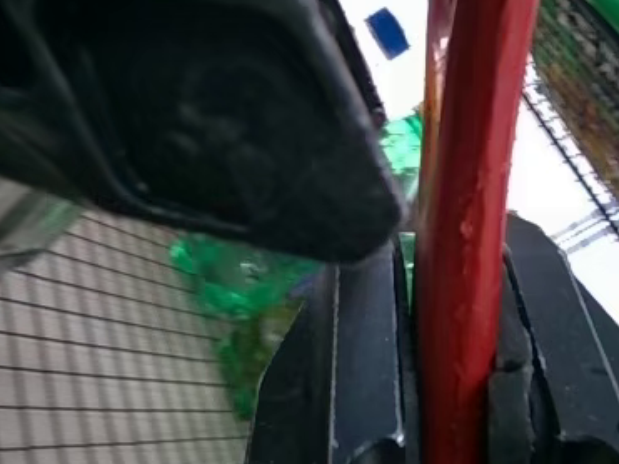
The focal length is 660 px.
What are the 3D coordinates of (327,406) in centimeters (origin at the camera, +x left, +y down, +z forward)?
(-0.2, 1.6, 6.2)

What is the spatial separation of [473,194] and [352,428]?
23mm

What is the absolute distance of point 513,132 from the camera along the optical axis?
0.056 meters

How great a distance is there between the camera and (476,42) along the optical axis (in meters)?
0.054

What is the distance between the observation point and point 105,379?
285mm

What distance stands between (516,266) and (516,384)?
1.6cm

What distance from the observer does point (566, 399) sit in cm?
6.0

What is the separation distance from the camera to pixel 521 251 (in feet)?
0.246

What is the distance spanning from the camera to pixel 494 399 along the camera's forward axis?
6.2 cm

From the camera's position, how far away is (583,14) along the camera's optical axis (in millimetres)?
184

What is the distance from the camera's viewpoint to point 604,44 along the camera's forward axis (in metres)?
0.181

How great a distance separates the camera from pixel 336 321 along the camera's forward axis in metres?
0.069

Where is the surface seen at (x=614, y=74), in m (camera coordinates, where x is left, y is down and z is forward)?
(-0.092, -0.047, 0.187)

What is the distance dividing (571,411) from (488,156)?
2.5 cm

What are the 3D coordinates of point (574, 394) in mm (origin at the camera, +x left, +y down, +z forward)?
(-25, 15, 61)
